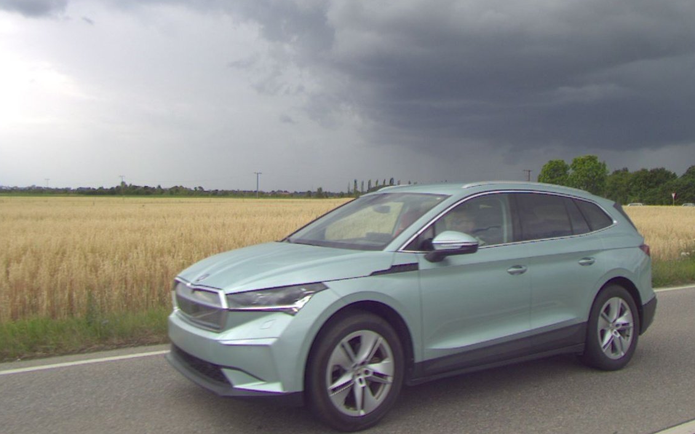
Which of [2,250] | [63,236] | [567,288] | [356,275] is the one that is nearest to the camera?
[356,275]

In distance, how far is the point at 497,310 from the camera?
183 inches

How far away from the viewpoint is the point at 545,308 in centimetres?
498

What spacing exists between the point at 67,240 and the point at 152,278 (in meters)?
1.66

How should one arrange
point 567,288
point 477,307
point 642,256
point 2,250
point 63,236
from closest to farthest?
1. point 477,307
2. point 567,288
3. point 642,256
4. point 2,250
5. point 63,236

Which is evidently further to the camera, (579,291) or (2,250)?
(2,250)

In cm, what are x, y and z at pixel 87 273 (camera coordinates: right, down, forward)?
(-346, 73, 798)

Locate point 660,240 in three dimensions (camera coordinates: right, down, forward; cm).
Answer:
(300, 21, 594)

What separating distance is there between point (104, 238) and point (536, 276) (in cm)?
648

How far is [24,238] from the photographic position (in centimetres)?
842

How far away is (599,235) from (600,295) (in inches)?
21.6

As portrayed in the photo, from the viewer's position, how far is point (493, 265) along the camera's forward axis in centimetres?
463

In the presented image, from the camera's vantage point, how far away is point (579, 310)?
5195 millimetres

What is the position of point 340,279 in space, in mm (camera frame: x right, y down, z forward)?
(-52, 431, 4392)

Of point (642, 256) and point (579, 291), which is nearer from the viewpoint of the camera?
point (579, 291)

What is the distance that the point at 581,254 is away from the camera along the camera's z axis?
17.2 feet

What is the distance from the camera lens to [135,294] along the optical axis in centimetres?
806

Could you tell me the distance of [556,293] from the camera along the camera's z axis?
4.98 m

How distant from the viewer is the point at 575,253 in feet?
17.1

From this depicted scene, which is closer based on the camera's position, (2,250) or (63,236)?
(2,250)

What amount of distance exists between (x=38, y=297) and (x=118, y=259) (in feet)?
4.70

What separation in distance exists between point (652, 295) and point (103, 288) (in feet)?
20.1

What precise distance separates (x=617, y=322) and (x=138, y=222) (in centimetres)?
849
